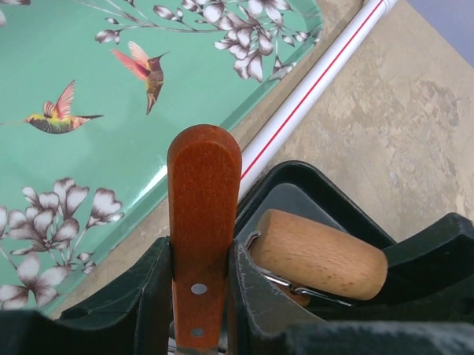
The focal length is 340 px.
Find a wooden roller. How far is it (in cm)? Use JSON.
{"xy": [310, 253], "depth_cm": 14.8}
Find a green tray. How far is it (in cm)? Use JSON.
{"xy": [16, 198], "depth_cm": 25.4}
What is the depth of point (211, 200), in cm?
12.0
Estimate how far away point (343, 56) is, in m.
0.363
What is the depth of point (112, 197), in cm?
27.7
